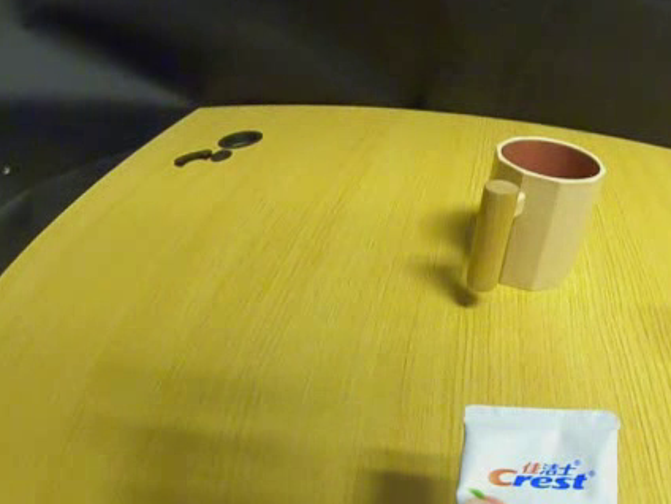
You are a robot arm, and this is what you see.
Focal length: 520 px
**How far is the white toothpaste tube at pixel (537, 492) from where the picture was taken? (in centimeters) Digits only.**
11.4

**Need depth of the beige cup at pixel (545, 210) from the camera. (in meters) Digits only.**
0.306

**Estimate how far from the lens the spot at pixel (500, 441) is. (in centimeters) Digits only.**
12.8

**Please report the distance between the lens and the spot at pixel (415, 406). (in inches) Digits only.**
10.4

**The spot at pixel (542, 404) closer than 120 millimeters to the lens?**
No.

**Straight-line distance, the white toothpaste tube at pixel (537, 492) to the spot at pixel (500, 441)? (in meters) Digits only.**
0.020

